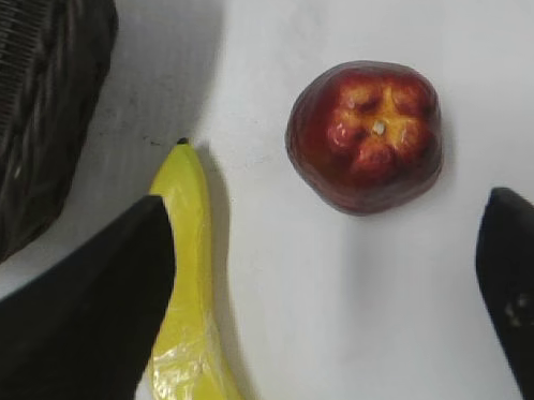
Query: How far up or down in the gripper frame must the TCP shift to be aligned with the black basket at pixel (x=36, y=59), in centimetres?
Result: 2.3 centimetres up.
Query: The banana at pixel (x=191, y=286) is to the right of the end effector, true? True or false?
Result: False.
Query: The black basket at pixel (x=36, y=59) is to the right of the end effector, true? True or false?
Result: False.
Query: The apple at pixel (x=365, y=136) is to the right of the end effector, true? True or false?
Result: True.
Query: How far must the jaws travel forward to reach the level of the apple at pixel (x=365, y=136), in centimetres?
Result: 7.2 centimetres.
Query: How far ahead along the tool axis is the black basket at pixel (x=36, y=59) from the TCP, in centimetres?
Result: 6.4 centimetres.
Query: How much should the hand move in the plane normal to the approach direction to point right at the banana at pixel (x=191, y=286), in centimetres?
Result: 5.9 centimetres left and 8.8 centimetres down.
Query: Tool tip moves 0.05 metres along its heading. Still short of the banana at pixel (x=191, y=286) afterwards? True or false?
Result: True.
